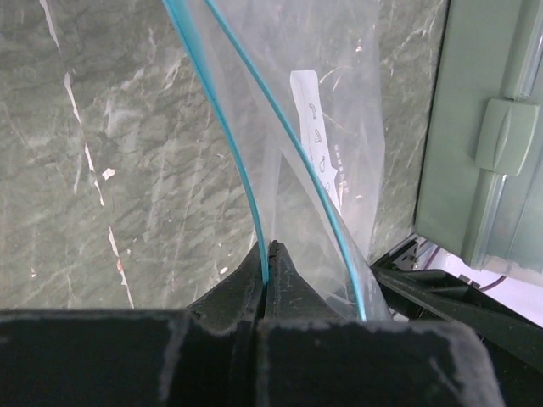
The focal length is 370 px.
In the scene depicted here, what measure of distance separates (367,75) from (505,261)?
0.34 metres

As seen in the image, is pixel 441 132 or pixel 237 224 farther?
pixel 441 132

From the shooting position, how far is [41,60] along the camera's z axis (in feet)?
0.64

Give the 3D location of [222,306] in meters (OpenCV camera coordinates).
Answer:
(-0.011, 0.023, 0.083)

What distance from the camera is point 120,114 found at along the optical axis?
232 mm

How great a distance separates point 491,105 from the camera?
43.2cm

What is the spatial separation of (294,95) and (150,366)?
0.32 meters

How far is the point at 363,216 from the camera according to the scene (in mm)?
481

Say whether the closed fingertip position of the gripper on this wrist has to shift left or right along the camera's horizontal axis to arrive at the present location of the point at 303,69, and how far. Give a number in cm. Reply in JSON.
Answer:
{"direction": "right", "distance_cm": 2.8}

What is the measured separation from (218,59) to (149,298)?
190 millimetres

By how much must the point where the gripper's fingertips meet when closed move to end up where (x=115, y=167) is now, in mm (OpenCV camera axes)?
(-101, -42, 92)

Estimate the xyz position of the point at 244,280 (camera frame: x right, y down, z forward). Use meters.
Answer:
(-0.007, 0.021, 0.100)

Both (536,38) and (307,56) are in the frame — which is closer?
(307,56)

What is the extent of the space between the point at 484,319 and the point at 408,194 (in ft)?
1.15

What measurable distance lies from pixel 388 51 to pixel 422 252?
39.9cm

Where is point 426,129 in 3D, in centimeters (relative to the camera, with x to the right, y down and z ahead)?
(22.7, -10.8, 52.5)

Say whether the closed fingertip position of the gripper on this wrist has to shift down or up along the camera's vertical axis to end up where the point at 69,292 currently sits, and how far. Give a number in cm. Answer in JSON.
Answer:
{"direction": "down", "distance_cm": 4.1}

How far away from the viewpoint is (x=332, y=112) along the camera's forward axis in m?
0.37

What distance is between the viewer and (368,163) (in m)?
0.45

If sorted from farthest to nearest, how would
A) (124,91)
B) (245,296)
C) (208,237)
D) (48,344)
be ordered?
(208,237) > (124,91) > (245,296) > (48,344)

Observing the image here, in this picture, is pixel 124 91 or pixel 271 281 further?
pixel 124 91

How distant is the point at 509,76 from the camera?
1.343 feet

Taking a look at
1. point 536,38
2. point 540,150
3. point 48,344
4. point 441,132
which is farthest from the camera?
point 441,132

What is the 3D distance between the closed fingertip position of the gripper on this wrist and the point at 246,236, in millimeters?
198

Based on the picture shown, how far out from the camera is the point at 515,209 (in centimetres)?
46.9

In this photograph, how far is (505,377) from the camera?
224 millimetres

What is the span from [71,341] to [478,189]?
0.54m
